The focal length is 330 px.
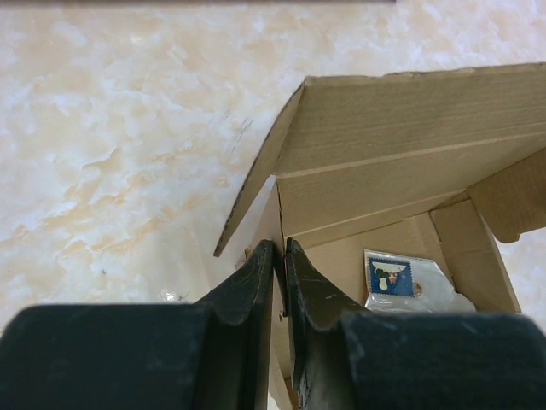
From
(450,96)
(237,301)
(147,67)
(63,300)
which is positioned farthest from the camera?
(147,67)

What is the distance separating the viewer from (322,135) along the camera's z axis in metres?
0.106

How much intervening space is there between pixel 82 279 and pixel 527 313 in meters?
0.370

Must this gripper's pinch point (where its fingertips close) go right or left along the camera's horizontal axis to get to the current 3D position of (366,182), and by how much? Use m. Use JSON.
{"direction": "right", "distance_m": 0.042}

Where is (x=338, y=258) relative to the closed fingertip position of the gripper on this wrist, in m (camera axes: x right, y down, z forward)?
(0.048, 0.024, 0.121)

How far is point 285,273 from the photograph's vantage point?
0.421 feet

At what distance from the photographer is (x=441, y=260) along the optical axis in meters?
0.289

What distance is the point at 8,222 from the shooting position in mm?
217

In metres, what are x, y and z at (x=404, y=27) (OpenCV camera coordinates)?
(0.132, -0.184, 0.341)

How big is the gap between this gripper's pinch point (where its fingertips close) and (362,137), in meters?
0.062

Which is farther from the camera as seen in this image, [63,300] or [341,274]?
[341,274]

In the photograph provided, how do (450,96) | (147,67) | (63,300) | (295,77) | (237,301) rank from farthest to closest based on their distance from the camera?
1. (295,77)
2. (147,67)
3. (63,300)
4. (450,96)
5. (237,301)

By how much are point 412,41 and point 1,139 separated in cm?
36.9

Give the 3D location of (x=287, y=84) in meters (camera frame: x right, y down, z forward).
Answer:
(0.009, -0.106, 0.292)

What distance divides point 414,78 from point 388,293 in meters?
0.209

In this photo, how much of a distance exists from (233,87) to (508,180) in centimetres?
21.2

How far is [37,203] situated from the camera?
0.224 m

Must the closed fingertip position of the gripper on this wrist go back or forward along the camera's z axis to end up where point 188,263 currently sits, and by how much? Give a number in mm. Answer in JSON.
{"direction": "forward", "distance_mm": 90}

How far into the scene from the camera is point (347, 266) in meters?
0.270

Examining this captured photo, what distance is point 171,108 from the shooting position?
10.29 inches

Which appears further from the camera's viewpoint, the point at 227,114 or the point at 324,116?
the point at 227,114

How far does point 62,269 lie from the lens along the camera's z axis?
0.219m

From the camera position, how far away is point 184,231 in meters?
0.243

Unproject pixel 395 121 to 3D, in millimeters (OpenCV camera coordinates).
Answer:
(39, -28, 110)

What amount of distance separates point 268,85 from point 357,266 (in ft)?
0.558

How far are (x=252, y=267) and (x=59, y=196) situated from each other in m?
0.188

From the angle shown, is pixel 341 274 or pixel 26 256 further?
pixel 341 274
